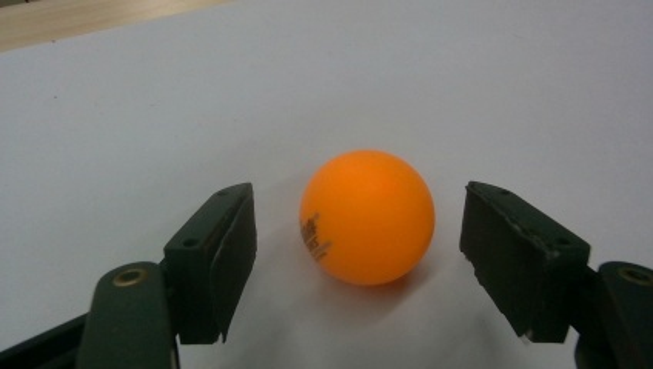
Input: Let's figure out how wide the ball is.
Output: 3.7 cm
